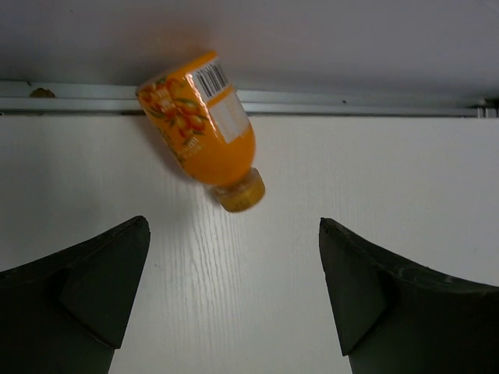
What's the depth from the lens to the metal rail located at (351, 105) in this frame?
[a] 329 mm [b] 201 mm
a
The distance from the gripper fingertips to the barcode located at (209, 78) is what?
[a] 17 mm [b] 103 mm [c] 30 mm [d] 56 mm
b
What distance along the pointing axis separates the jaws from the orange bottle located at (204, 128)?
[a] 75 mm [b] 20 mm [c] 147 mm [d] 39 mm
a
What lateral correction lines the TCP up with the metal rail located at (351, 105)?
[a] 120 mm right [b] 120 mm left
a
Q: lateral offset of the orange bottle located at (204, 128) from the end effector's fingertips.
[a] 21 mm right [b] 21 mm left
b
